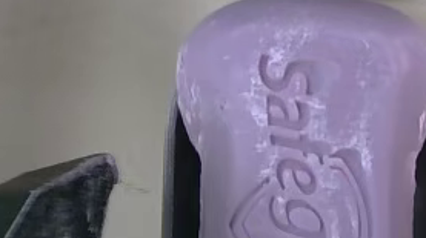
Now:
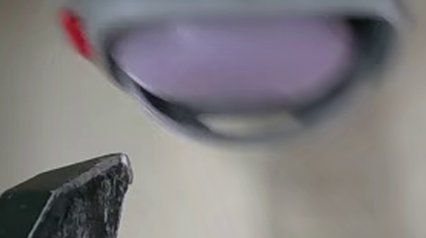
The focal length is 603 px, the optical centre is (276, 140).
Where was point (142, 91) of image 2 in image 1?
moved
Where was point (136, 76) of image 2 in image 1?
moved
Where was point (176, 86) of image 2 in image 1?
moved
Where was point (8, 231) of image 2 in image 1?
on the gripper
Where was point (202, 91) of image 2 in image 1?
moved
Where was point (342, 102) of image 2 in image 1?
moved
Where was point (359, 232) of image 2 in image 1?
out of view
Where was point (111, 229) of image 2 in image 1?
on the gripper
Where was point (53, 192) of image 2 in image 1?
on the gripper
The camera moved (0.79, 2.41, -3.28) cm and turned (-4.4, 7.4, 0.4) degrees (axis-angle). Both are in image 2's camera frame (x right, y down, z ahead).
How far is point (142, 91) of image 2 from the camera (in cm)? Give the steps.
Same point in image 1: it moved, so can't triangulate
Depth by eye ≈ 10.4 cm
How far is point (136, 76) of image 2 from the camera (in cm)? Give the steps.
Same point in image 1: it moved, so can't triangulate
Depth by eye ≈ 9.8 cm
